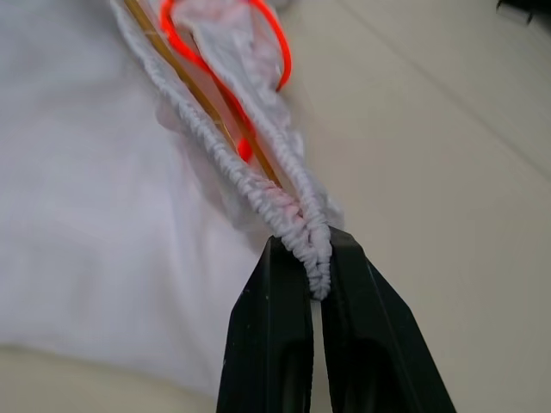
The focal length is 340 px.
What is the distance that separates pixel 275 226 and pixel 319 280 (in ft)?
0.051

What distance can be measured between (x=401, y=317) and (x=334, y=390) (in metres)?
0.021

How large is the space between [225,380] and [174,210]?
0.356ft

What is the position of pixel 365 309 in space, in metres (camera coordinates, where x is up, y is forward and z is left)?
(-0.019, 0.062, -0.017)

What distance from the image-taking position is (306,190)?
0.083 meters

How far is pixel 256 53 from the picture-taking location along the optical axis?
0.166 m

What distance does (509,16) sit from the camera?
0.349m

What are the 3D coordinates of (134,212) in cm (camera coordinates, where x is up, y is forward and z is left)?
(-0.3, 15.8, 6.4)

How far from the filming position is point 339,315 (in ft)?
0.207

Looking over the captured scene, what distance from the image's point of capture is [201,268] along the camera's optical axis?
146mm

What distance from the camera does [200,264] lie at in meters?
0.146

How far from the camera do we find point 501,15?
34.7 centimetres

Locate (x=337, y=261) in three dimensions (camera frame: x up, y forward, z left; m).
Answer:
(-0.012, 0.070, -0.014)

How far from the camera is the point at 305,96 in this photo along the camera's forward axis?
0.768 ft

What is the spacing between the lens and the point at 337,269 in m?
0.068

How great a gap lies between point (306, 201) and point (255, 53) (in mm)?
113
